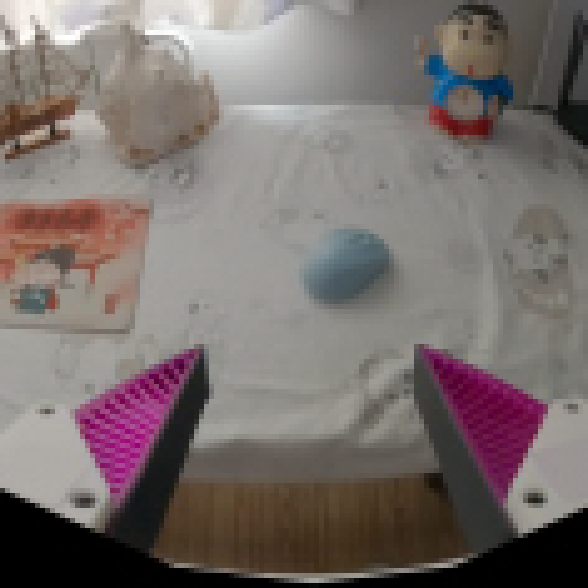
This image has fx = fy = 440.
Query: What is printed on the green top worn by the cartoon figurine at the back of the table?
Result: The figurine's top is blue, not green.
Query: Could you estimate how far the table at pixel (x=256, y=356) is from the camera?
Result: 399 millimeters
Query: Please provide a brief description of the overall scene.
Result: A two-fingered gripper extends over a table covered with a white patterned cloth. Several items are spread across the table, including a rounded object in the middle, an illustrated item on the left, and a model ship and a cartoon figurine towards the back. A wooden floor is visible below the near edge of the table.
Query: Can you tell me which is farther away, point (x=535, y=57) or the red-orange book at pixel (x=57, y=256)?
Result: Point (x=535, y=57)
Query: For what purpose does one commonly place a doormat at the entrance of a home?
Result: For wiping dirt off shoes.
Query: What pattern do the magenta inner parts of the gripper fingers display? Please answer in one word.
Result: Ribbed
